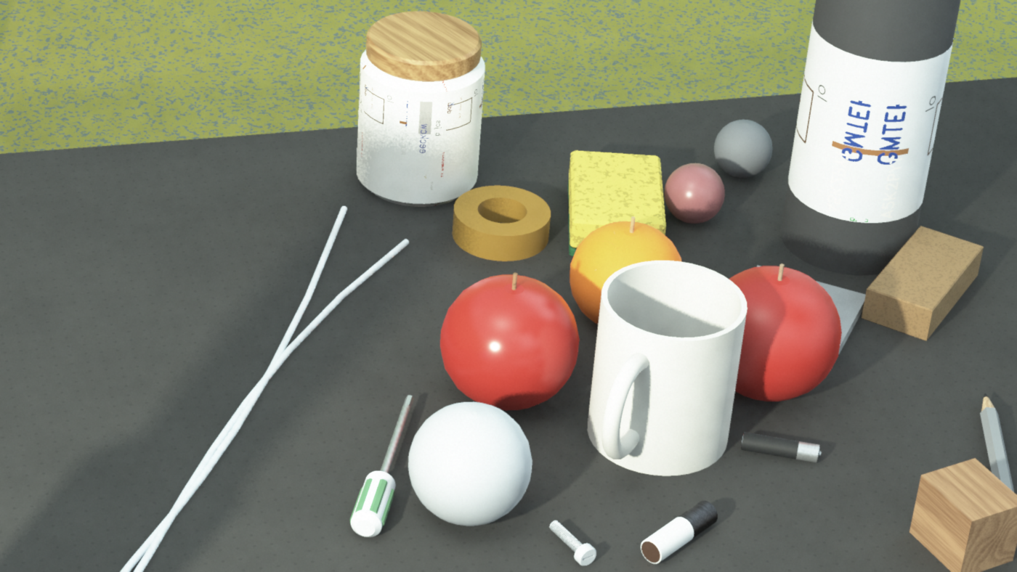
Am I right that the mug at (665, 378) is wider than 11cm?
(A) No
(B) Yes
A

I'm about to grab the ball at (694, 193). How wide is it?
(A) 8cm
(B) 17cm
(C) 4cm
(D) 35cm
C

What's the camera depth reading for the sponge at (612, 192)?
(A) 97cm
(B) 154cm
B

